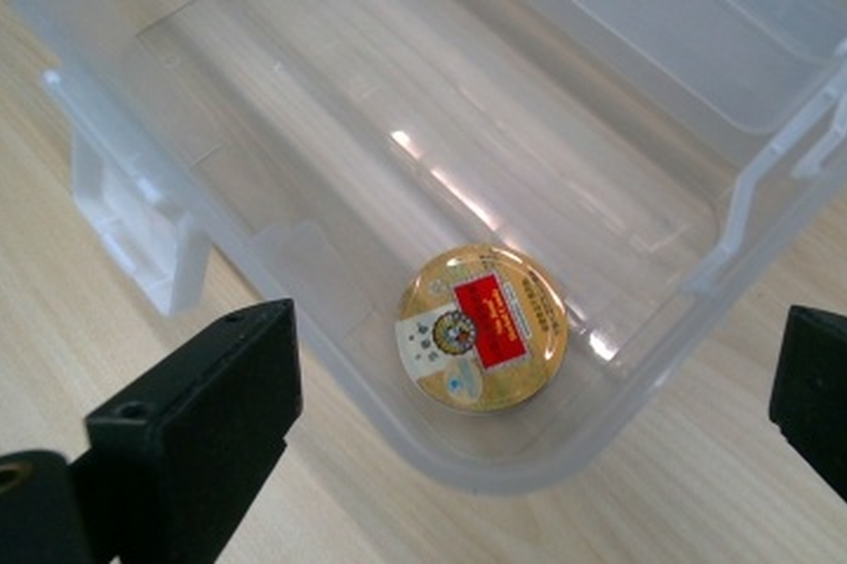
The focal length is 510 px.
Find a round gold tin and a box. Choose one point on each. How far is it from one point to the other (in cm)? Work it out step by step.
Round gold tin: at (481, 325), depth ≈ 20.5 cm
Box: at (504, 478), depth ≈ 21.4 cm
Gap in the image plane ≈ 6.6 cm
Depth gap = 21.4 − 20.5 = 0.9 cm
Straight-line distance = √(gap in the image plane² + depth gap²) = √(6.6² + 0.9²) = 6.7 cm
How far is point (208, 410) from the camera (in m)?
0.07
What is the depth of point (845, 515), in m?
0.21
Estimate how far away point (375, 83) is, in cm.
28.0
